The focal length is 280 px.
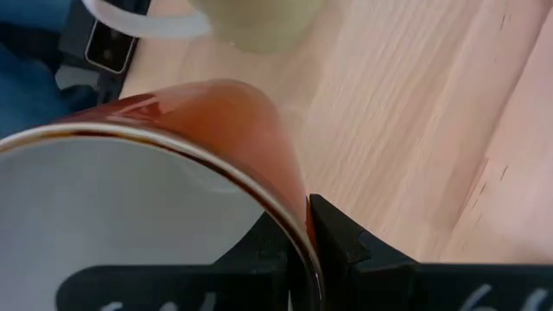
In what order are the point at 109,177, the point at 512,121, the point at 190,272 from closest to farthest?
the point at 190,272 < the point at 109,177 < the point at 512,121

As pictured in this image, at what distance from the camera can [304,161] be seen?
0.213 metres

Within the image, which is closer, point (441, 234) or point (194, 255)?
point (194, 255)

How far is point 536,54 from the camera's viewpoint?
0.774 ft

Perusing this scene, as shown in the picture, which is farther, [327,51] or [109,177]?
[327,51]

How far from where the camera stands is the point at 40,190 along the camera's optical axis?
0.105 meters

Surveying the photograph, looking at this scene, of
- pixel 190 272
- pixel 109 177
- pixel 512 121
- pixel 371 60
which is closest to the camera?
pixel 190 272

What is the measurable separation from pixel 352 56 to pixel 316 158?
81 millimetres

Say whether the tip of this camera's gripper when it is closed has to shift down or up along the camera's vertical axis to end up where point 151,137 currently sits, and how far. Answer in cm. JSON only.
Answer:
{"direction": "up", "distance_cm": 2.3}

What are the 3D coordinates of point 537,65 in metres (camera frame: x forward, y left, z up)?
(0.236, -0.224, 0.079)

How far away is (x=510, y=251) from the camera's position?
0.246 metres

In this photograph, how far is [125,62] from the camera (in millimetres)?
244

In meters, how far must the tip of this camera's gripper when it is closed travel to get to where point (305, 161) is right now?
0.105

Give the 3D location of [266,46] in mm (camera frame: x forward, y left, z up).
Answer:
(210, 6, 84)

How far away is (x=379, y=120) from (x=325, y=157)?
49 millimetres

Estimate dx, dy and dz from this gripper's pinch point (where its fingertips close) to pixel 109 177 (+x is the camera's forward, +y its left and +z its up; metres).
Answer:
(0.015, 0.084, 0.010)

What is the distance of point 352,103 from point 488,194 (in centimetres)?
15.4

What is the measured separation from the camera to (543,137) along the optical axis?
23.9 cm

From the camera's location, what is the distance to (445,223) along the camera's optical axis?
0.249 m

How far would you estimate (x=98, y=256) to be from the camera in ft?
0.416

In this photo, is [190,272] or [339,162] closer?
[190,272]

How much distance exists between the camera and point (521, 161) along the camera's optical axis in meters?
0.241

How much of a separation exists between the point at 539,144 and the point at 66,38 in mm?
401

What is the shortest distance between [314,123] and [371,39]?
0.076m

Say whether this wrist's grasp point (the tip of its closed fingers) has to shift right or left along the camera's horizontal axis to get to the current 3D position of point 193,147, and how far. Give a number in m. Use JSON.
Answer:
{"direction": "left", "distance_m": 0.030}

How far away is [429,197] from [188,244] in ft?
0.692

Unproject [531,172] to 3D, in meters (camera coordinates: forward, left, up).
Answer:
(0.241, -0.224, -0.013)
